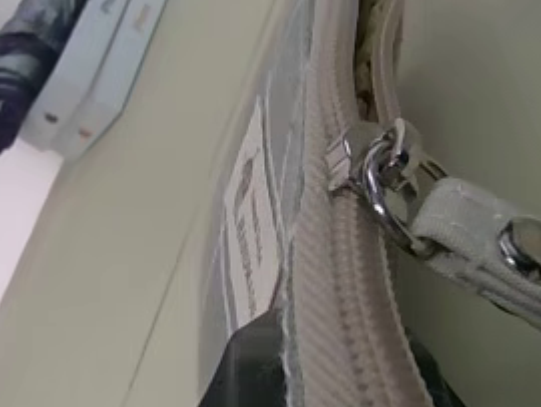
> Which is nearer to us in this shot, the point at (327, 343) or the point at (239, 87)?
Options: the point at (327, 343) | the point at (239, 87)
the point at (327, 343)
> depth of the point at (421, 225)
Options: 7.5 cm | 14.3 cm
7.5 cm
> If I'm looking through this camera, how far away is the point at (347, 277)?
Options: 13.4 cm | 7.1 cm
7.1 cm
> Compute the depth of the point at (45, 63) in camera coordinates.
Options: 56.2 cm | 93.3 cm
56.2 cm
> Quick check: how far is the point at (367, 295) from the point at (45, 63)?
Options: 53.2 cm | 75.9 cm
53.2 cm
